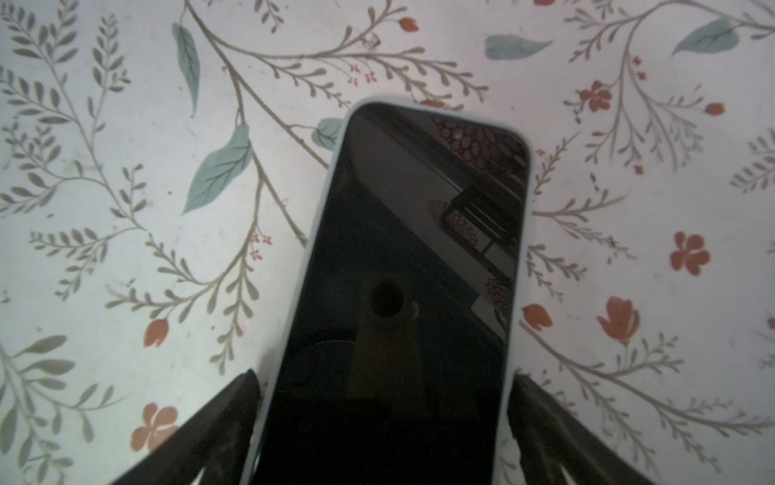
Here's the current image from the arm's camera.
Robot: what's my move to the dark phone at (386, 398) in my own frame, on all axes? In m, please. 0.001 m to the right, then 0.004 m down, then 0.000 m forward
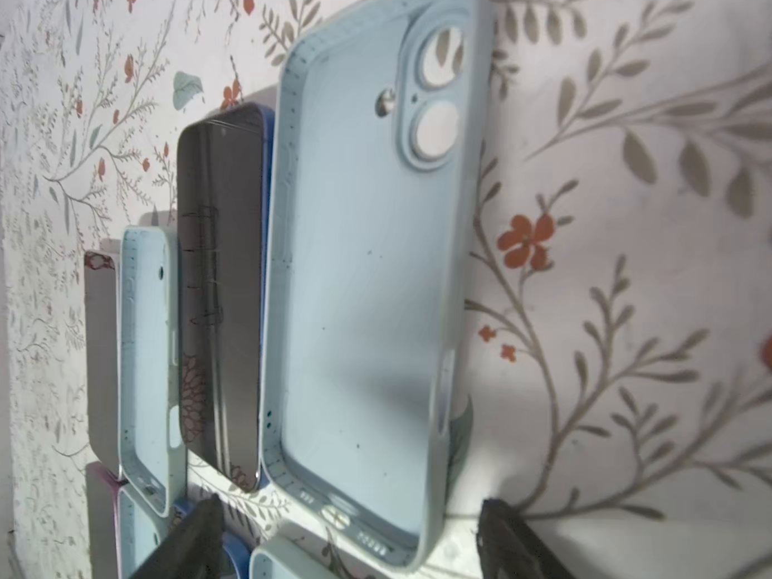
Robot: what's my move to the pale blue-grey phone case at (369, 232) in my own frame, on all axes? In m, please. 0.007 m to the right, then 0.053 m up, then 0.056 m forward
